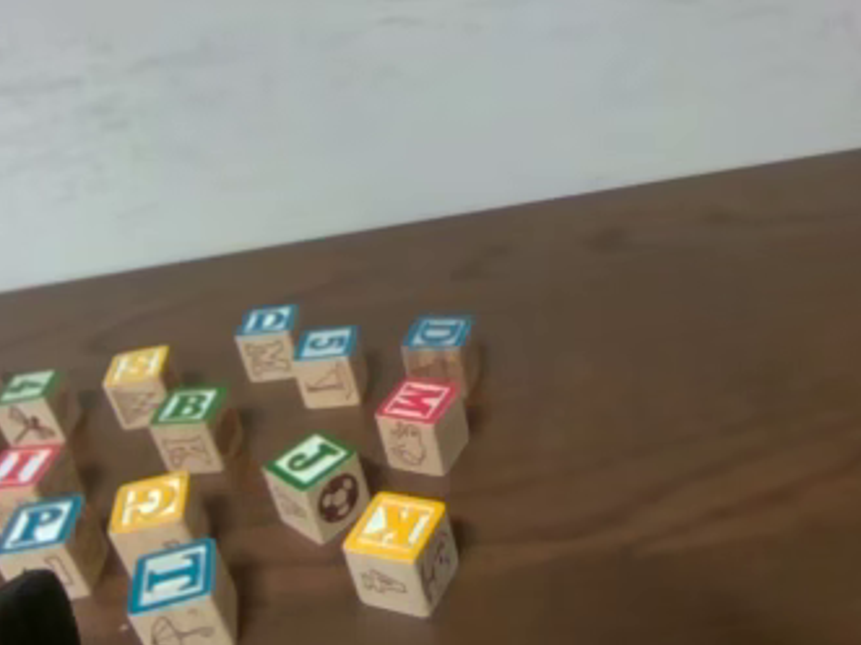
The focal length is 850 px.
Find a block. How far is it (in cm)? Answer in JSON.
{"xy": [401, 544], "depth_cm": 30.0}
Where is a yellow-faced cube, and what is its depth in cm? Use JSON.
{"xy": [159, 516], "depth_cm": 33.3}
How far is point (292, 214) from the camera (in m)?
0.616
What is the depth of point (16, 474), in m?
0.373
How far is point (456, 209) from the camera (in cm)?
62.1
